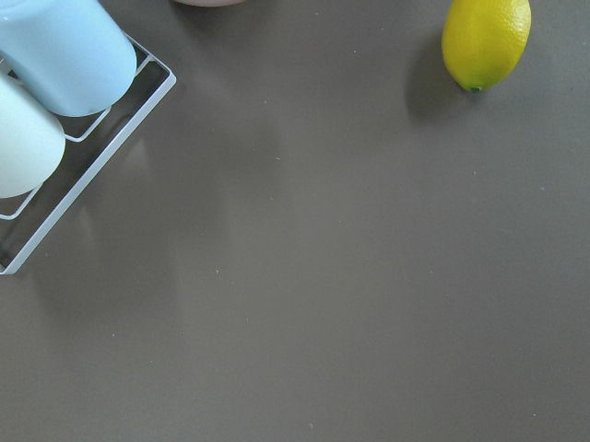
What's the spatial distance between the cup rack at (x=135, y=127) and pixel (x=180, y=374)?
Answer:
0.218 meters
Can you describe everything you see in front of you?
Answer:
A mostly bare, dark grey surface fills the view. At the top left, a light blue cup and a white one rest on their sides in a rack, and a yellow lemon sits at the top right. Part of a pinkish object is just visible at the top edge.
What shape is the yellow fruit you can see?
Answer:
Oval, like an egg
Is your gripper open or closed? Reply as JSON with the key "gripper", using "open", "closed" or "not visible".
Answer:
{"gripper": "not visible"}
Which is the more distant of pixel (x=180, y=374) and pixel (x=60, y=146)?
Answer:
pixel (x=180, y=374)
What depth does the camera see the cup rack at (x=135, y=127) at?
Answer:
0.380 meters
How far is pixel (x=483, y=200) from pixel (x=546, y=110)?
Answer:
0.097 meters
